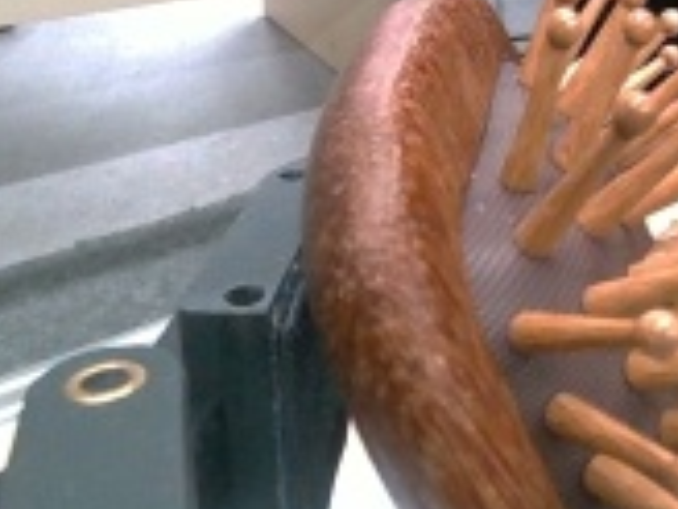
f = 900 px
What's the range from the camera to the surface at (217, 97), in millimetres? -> 1728 millimetres
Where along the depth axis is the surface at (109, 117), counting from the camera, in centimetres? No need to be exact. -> 166 centimetres
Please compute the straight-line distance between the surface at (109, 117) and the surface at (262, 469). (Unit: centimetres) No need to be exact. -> 165 centimetres
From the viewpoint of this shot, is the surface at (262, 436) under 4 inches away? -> yes
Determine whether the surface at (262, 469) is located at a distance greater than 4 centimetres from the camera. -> yes
